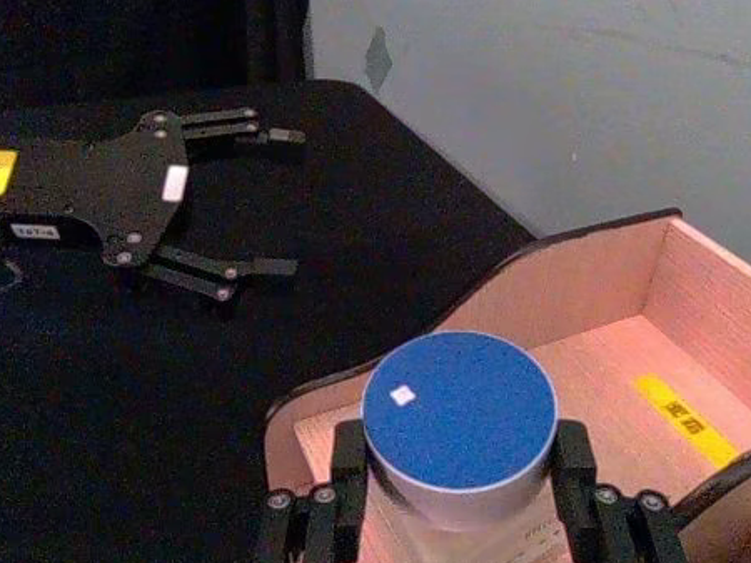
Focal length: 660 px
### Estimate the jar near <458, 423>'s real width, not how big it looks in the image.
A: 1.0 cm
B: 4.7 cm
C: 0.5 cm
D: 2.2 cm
B

